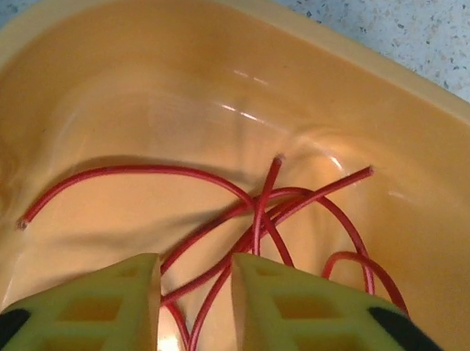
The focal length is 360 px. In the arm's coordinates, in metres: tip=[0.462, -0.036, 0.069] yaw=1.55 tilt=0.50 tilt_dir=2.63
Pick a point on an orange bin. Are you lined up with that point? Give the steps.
Orange bin: pixel (146, 67)
Where the gripper would land: (164, 224)
Gap right in the image ≈ -0.008 m
Gap up in the image ≈ 0.059 m
Image right, in the arm's axes = (cos(yaw), sin(yaw)) = (cos(1.55), sin(1.55)) = (0.021, 1.000)
Image up, in the arm's axes = (-sin(yaw), cos(yaw)) = (-1.000, 0.021)
Move = gap right × image right + gap up × image up = -0.008 × (0.021, 1.000) + 0.059 × (-1.000, 0.021) = (-0.059, -0.007) m
Target = tip + move = (0.462, -0.036) + (-0.059, -0.007) = (0.403, -0.043) m
Length of the move = √((-0.059)² + (-0.007)²) = 0.059 m
Lined up (within 0.02 m)? 0.059 ≥ 0.02, so no
